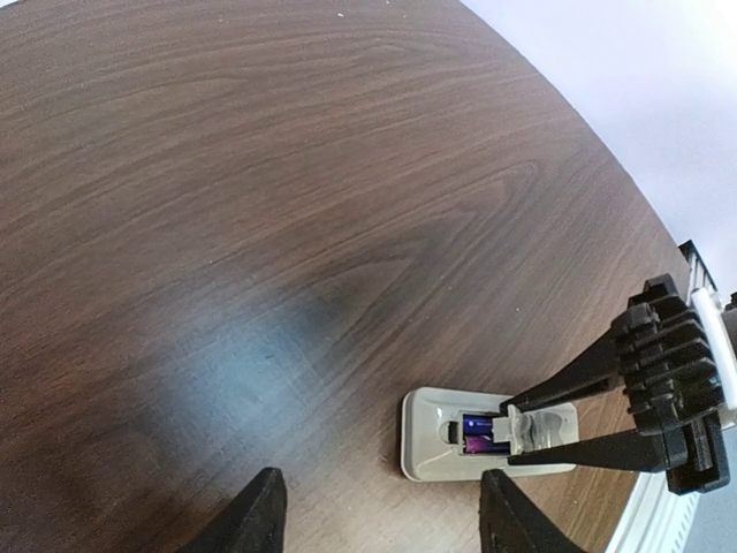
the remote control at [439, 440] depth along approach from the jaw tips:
71 millimetres
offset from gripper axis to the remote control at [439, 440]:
28 millimetres to the right, 58 millimetres down
